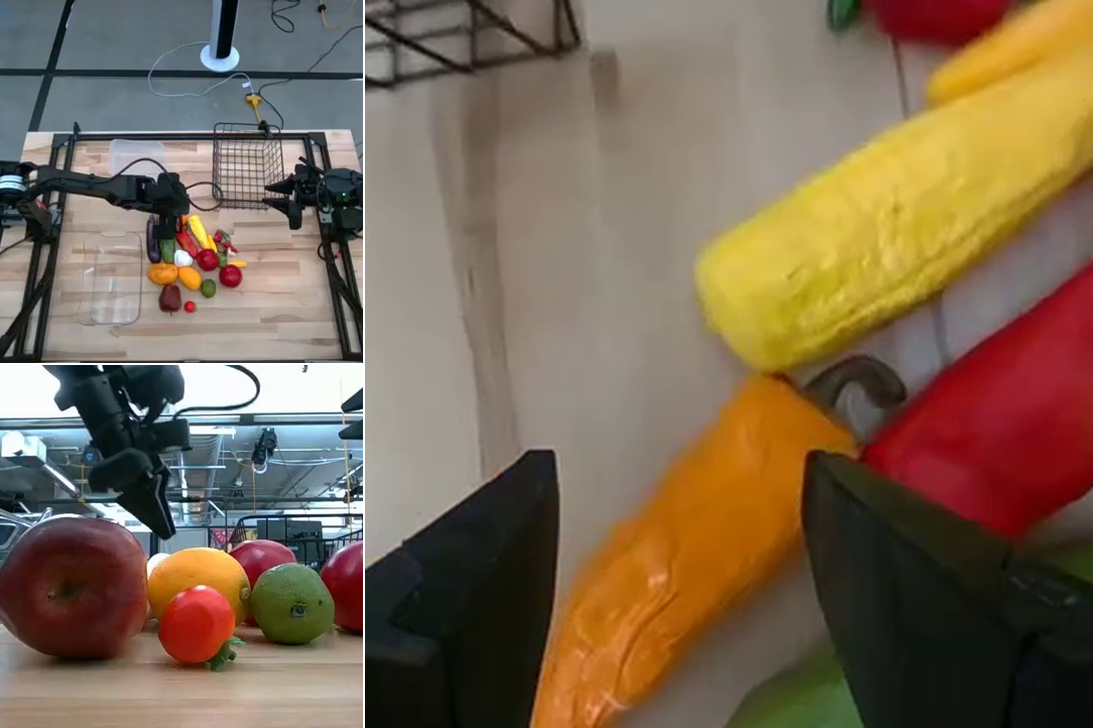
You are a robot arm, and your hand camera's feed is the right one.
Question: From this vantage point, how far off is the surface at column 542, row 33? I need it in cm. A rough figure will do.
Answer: Its depth is about 22 centimetres.

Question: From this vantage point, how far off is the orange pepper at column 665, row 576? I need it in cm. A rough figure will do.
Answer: Its depth is about 17 centimetres.

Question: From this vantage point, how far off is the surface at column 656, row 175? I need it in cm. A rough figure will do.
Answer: Its depth is about 21 centimetres.

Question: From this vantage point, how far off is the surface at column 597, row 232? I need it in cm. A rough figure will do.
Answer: Its depth is about 21 centimetres.

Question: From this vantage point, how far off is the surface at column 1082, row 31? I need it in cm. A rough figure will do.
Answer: Its depth is about 18 centimetres.

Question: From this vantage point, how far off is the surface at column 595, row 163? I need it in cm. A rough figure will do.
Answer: Its depth is about 22 centimetres.

